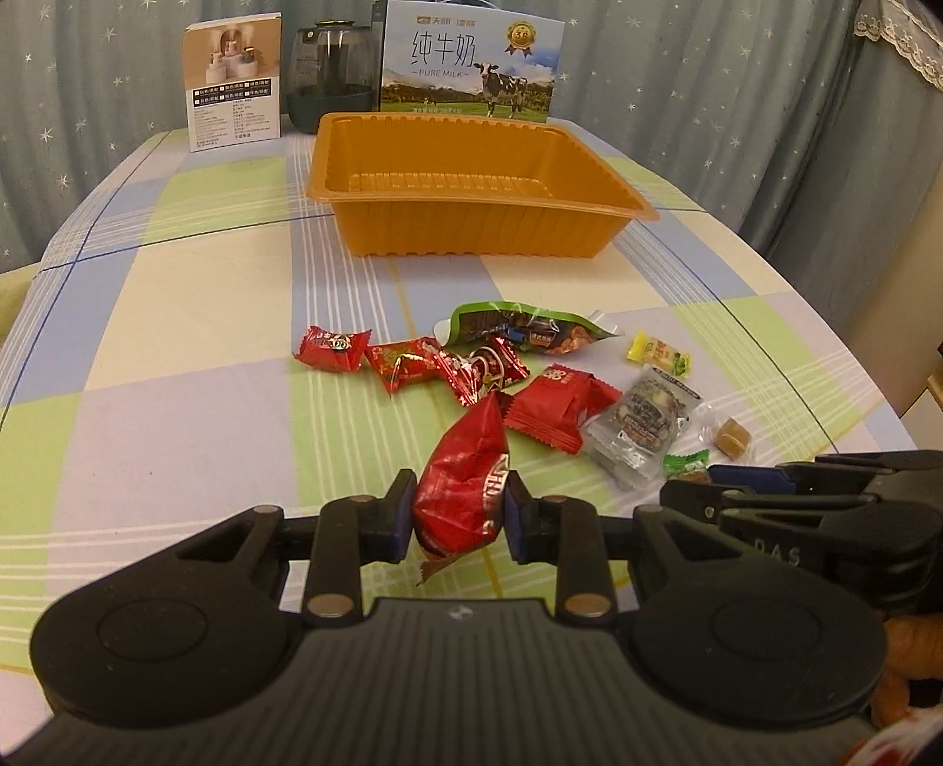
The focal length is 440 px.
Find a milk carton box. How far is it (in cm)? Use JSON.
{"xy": [472, 59], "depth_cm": 52.1}
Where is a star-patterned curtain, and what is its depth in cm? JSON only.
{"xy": [708, 89], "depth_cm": 86.2}
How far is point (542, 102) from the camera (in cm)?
60.2
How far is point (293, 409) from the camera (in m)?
0.224
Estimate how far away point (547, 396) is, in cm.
22.2
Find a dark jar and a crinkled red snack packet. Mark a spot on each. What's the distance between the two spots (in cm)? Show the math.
Dark jar: at (333, 71), depth ≈ 47.0 cm
Crinkled red snack packet: at (463, 489), depth ≈ 13.4 cm
Offset in the image plane ≈ 47.0 cm
Depth offset = 47.0 - 13.4 = 33.6 cm
Straight-line distance = sqrt(offset in the image plane^2 + depth offset^2) = sqrt(47.0^2 + 33.6^2) = 57.8 cm
